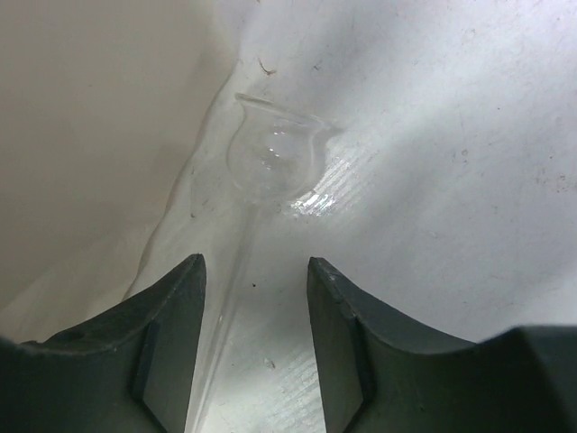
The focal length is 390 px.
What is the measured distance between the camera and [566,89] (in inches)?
5.17

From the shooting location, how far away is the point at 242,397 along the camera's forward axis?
0.162 metres

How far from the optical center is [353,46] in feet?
0.472

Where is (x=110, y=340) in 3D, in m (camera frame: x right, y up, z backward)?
(-0.032, -0.022, -0.068)

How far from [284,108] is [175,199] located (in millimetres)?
59

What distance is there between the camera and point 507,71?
134mm

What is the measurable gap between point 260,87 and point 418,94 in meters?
0.059

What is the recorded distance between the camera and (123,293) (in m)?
0.172

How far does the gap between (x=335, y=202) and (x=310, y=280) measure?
3.1 cm

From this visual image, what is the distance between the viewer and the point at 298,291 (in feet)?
0.506

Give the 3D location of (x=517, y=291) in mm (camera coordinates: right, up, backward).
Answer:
(78, -26, -138)

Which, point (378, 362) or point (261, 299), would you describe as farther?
point (261, 299)

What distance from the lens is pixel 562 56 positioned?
131mm

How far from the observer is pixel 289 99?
150 mm

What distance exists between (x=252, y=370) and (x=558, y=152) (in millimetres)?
136

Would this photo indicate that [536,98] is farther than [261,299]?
No

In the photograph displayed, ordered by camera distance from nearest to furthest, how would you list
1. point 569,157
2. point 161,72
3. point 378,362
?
point 378,362
point 569,157
point 161,72
